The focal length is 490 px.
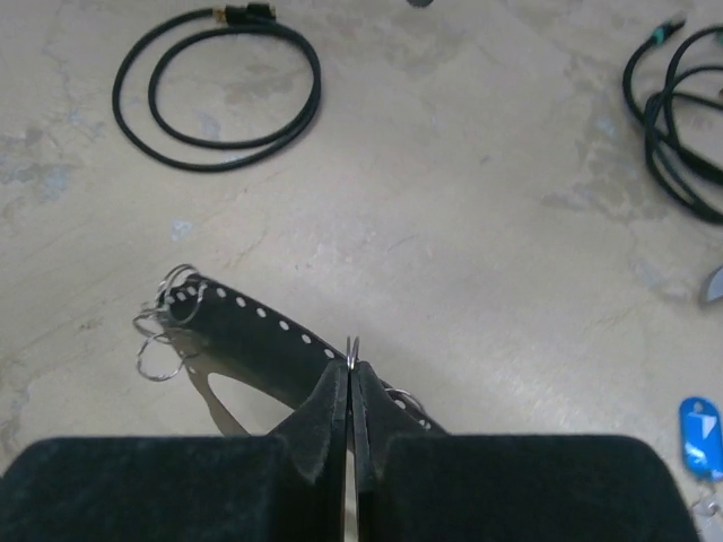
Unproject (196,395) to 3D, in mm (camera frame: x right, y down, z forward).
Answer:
(-102, 77, 300)

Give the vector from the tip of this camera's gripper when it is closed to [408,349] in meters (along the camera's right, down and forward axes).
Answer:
(0.033, 0.022, 0.167)

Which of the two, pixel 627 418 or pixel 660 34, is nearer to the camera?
pixel 627 418

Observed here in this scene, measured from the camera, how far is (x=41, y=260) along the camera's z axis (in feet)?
1.110

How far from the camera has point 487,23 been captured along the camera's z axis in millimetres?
449

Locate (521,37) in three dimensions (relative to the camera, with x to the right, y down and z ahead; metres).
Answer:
(0.143, -0.209, 0.442)

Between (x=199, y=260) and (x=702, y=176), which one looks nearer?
(x=199, y=260)

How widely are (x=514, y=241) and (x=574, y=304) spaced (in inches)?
2.33

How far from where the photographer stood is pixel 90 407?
0.973ft

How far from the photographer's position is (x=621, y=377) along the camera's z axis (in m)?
0.309

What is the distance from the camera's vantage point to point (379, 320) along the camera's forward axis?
0.323m

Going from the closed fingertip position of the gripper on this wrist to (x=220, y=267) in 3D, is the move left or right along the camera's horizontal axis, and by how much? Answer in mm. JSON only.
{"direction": "left", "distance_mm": 94}

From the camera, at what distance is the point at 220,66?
1.377ft

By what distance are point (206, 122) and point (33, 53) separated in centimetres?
18.1

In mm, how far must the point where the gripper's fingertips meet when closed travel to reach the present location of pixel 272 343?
48

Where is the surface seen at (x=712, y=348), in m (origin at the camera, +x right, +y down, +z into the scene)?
(0.229, 0.051, 0.318)

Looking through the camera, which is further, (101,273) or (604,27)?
(604,27)

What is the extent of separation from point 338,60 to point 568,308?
27.8cm

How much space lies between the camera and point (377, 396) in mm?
110

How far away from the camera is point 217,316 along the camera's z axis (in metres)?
0.188

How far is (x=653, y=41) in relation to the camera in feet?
1.417

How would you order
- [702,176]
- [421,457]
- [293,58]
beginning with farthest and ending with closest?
[293,58] > [702,176] > [421,457]

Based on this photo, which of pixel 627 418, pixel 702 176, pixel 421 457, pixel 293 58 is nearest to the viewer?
pixel 421 457

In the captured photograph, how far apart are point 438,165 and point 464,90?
8.2 centimetres

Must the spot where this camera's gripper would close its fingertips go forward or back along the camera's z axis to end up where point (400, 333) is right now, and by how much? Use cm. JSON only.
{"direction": "forward", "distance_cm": 17.2}

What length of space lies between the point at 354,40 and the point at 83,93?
23.5cm

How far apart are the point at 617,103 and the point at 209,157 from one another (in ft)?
1.101
